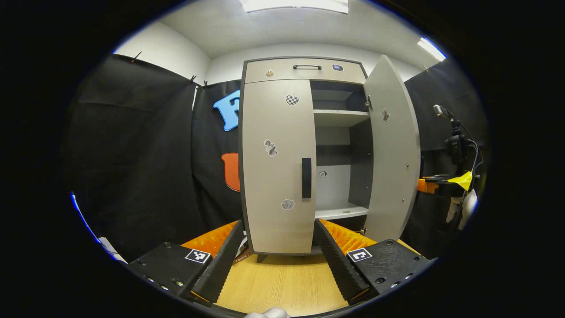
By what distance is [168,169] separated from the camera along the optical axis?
2.263 feet

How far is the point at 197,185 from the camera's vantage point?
95.4cm

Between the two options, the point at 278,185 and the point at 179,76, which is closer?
the point at 278,185

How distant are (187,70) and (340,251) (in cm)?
186.1

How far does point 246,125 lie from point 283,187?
278 mm

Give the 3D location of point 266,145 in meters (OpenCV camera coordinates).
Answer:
(-0.047, -0.060, 0.470)

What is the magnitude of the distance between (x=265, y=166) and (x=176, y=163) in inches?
27.61

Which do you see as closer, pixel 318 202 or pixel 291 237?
pixel 291 237

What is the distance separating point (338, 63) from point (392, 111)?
0.35 m

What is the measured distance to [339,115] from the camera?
490 millimetres

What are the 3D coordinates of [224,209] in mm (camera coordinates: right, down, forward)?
(-427, 421, 969)

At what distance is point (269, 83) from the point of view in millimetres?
460

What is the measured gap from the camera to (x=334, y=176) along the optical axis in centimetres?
74.2

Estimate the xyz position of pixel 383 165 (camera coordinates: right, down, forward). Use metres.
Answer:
(0.344, 0.017, 0.379)

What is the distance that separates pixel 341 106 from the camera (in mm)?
684

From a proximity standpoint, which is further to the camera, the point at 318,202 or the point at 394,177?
the point at 318,202

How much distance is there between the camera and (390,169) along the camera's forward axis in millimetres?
339

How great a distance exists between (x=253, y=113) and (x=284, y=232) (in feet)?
1.73

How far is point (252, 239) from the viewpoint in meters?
0.51

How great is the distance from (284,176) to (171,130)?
81.3 cm

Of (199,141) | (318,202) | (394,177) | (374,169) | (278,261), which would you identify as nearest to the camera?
(394,177)

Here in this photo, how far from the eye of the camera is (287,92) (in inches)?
18.09

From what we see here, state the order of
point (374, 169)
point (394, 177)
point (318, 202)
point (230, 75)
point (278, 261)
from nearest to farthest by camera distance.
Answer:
point (394, 177), point (374, 169), point (278, 261), point (318, 202), point (230, 75)
